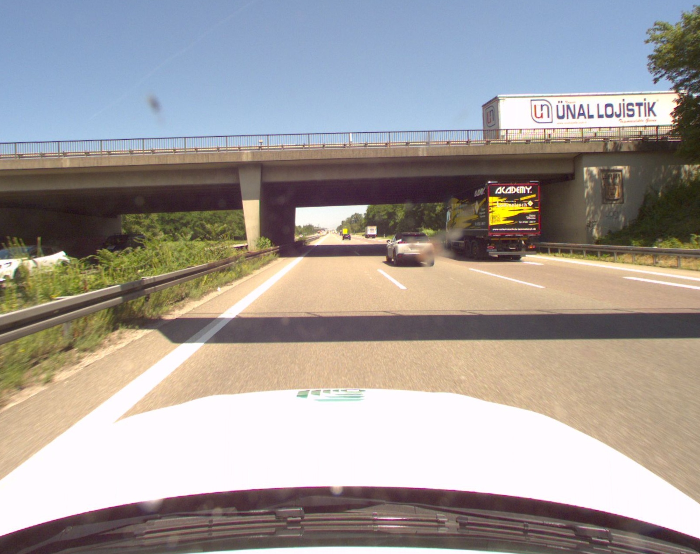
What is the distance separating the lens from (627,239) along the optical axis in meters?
25.1

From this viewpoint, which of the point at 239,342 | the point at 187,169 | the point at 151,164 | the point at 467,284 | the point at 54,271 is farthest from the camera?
the point at 187,169

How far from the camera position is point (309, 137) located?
2473cm

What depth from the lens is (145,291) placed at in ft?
24.6

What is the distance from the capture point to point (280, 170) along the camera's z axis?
26001 millimetres

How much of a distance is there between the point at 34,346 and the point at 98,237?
47.1 meters

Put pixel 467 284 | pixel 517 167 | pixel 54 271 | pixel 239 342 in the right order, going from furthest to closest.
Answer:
pixel 517 167 > pixel 467 284 > pixel 54 271 > pixel 239 342

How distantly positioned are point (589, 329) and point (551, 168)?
24.4 meters

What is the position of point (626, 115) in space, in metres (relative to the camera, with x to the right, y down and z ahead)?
(19.09, -11.16, 29.63)

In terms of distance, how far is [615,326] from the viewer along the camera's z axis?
717 cm

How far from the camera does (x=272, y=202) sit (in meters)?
31.1

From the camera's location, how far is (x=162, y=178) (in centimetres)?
2523

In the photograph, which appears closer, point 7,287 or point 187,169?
point 7,287

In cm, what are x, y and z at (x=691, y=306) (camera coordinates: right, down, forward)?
(670, 53, 894)

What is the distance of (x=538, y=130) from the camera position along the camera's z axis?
2910 centimetres

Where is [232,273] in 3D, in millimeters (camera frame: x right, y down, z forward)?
(-4017, -155, 14141)

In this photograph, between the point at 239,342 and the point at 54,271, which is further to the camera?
the point at 54,271

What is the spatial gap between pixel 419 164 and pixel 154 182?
16.8 m

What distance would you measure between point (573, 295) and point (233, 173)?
68.8 ft

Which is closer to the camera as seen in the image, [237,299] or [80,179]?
[237,299]

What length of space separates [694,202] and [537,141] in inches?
353

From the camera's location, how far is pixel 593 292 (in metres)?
10.9

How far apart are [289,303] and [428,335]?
3.82 metres
